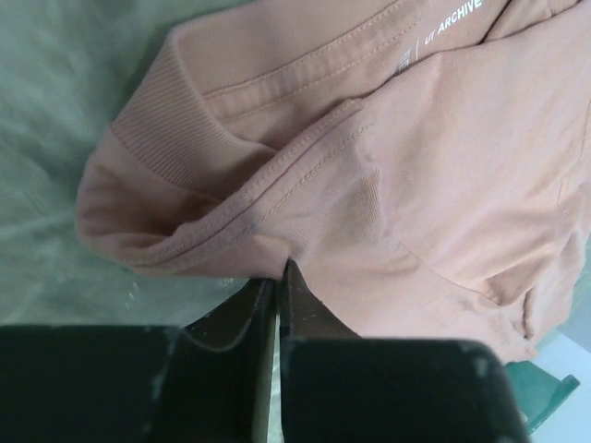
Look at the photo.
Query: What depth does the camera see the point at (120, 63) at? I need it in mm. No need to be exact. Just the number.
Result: 85
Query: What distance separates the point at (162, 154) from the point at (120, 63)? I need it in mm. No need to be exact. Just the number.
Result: 25
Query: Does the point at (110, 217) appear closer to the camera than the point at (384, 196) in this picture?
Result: yes
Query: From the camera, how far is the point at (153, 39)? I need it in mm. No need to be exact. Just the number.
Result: 85
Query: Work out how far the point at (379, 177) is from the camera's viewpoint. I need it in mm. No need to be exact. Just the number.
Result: 146
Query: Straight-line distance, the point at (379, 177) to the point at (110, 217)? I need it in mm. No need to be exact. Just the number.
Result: 98
